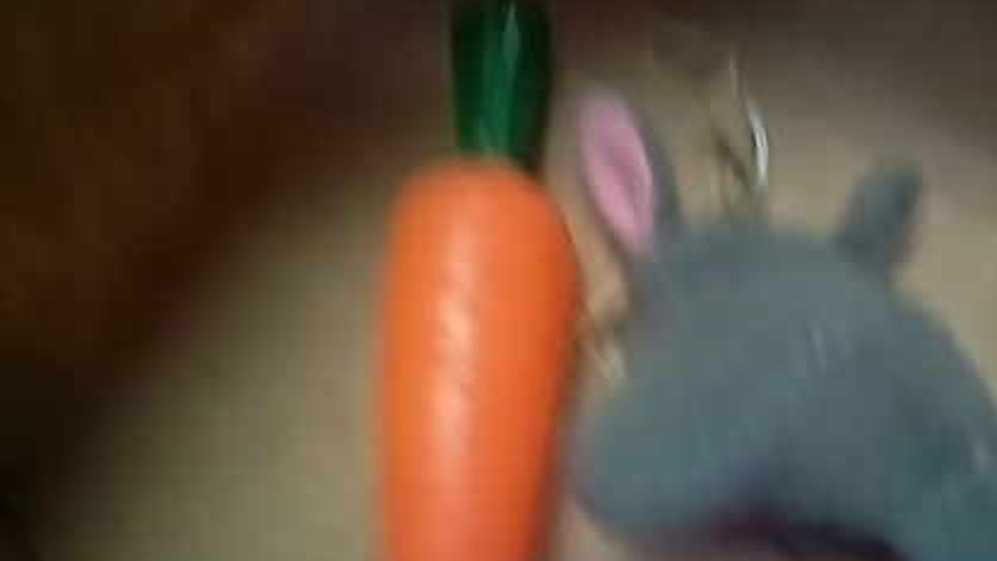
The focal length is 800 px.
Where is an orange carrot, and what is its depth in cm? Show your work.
Position in the image: (475, 403)
Edge pixels: (376, 435), (561, 447)
Size in the image = √((561 − 376)² + (447 − 435)²) = 185 px
Actual size ≈ 2.7 cm
Depth = focal length × actual size ÷ size in the image = 800 × 2.7 ÷ 185 = 11.7 cm
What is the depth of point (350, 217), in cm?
14.9
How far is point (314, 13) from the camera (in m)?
0.157
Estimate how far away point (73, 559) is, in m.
0.146
